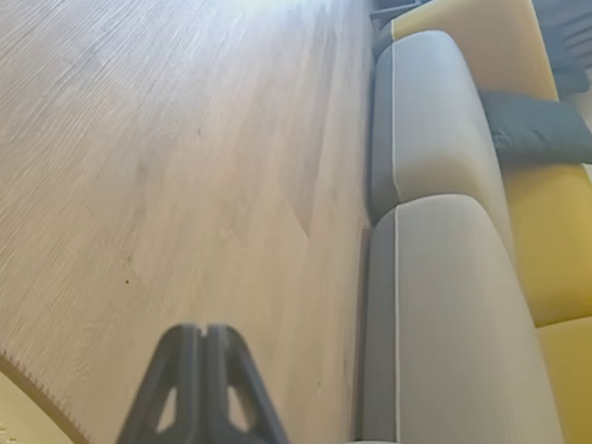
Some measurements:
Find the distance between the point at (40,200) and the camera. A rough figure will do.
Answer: 75 centimeters
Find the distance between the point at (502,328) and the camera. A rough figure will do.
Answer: 154 centimeters
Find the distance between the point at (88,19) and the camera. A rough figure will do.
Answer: 98 centimeters
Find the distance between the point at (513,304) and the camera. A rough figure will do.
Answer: 176 centimeters
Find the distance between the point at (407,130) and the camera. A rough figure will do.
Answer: 237 centimeters
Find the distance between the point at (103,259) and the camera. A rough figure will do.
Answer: 83 centimeters
